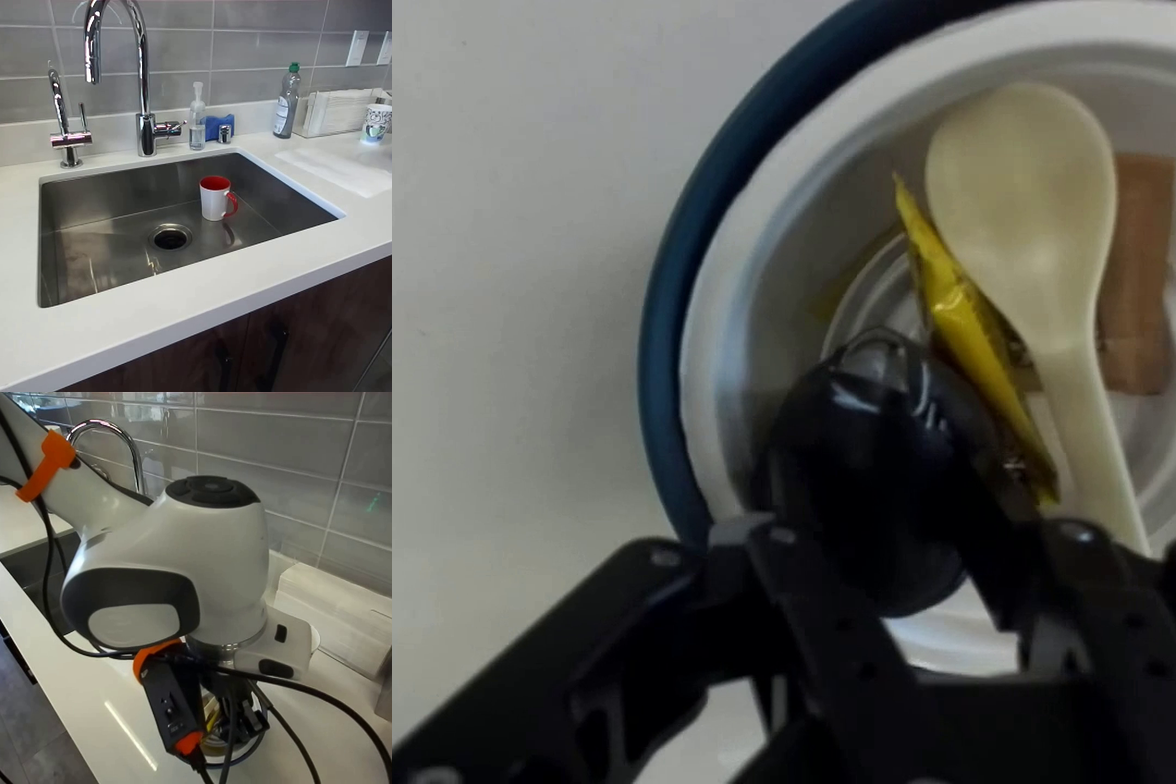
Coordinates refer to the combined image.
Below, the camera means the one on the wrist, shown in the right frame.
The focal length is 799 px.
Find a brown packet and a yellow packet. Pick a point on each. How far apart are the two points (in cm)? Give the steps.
Brown packet: at (1138, 274), depth ≈ 17.5 cm
Yellow packet: at (960, 312), depth ≈ 17.8 cm
Gap in the image plane ≈ 3.9 cm
Depth gap = 17.8 − 17.5 = 0.3 cm
Distance = √(gap in the image plane² + depth gap²) = √(3.9² + 0.3²) = 3.9 cm
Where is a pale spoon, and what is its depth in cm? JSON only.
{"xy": [1023, 186], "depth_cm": 16.4}
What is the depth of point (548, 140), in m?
0.21
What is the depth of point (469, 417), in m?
0.24
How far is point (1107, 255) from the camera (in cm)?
16.3
